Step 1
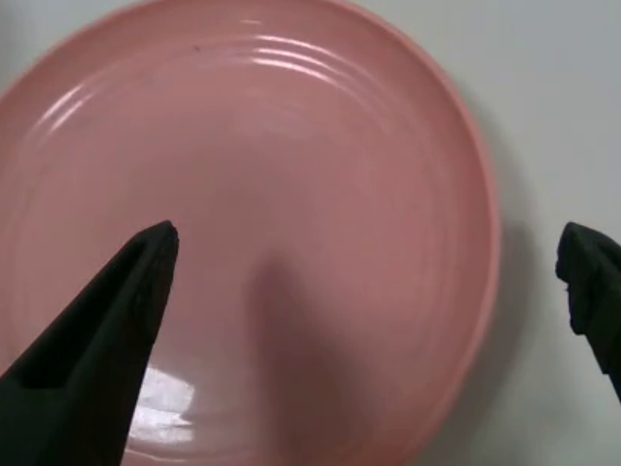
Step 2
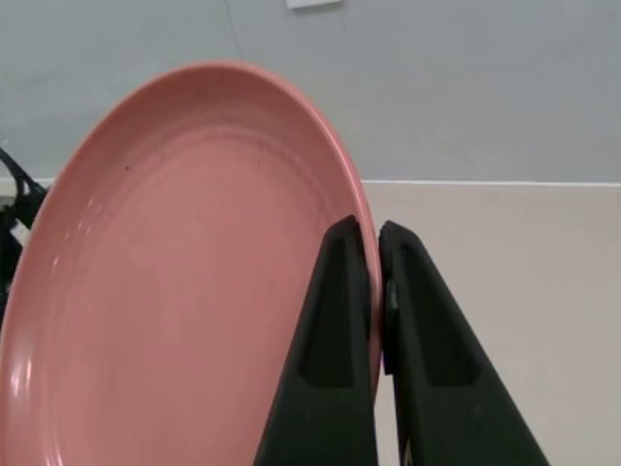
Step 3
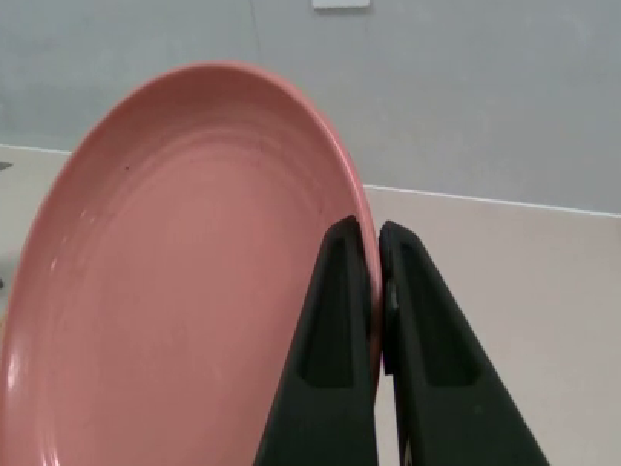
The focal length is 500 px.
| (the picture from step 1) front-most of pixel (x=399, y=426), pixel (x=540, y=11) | pixel (x=399, y=426) |
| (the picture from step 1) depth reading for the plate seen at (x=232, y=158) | 17 centimeters |
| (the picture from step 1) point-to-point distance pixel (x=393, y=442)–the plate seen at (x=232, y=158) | 10 centimeters |
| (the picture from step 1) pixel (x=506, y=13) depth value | 17 centimeters |
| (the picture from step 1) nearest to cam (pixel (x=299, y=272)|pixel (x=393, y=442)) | pixel (x=393, y=442) |
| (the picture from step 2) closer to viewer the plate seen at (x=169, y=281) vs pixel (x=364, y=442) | pixel (x=364, y=442) |
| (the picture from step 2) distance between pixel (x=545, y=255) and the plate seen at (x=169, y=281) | 48 centimeters |
